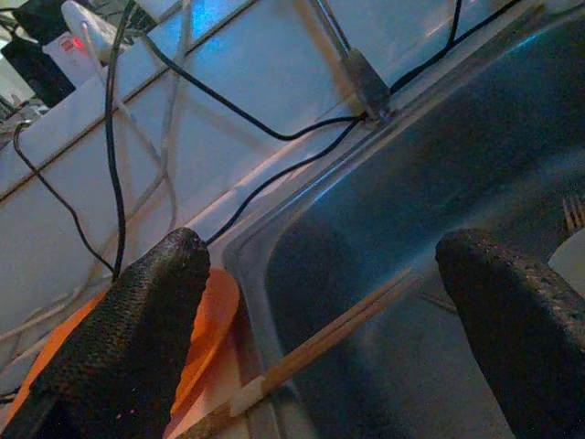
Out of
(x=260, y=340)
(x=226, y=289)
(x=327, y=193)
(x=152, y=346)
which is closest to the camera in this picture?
(x=152, y=346)

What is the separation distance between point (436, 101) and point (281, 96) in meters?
0.18

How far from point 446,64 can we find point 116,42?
38.9cm

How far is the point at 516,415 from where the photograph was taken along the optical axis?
2.85 inches

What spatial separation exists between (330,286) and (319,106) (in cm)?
22.8

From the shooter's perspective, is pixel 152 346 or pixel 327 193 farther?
pixel 327 193

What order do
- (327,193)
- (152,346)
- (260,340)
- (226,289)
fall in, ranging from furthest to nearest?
(327,193), (226,289), (260,340), (152,346)

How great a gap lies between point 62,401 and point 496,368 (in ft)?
0.27

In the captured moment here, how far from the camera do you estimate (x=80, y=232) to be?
1.460 feet

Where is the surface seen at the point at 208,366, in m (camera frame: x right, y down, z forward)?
(-0.065, 0.108, 0.285)

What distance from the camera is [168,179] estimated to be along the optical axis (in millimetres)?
454

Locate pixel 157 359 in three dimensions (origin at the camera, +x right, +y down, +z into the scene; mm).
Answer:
(-26, 26, 72)

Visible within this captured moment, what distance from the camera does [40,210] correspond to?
1.406ft

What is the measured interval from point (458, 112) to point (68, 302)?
1.749ft

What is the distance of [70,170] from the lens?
41.9 cm

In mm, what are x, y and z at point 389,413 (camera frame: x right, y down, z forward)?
(89, 174, 342)

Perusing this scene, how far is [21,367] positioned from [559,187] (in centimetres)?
71.8

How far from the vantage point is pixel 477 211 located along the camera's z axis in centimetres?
45.8

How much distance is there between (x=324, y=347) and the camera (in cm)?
22.5

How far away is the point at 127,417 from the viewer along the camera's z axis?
0.06 metres

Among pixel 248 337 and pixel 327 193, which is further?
pixel 327 193

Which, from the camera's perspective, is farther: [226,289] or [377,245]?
[377,245]

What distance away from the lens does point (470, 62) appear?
0.43m
